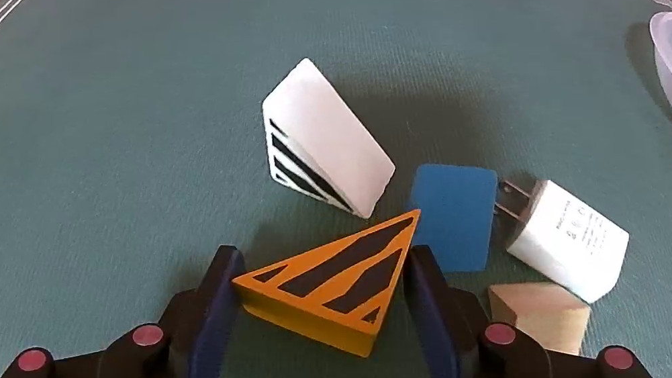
To stop the pale wooden block at (543, 309) from being pushed sideways into the white rectangular block at (323, 152), which side of the pale wooden block at (543, 309) should a stopper go on, right or left, as the camera sees it?
=> left
Would shifting the pale wooden block at (543, 309) to the left, in the camera's view, reduce its clearance from the white rectangular block at (323, 152)?
=> yes
For a loop over y counting up from 0 in top-left-origin pixel coordinates, which is reached first, the white rectangular block at (323, 152) or the pale wooden block at (543, 309)?
=> the white rectangular block
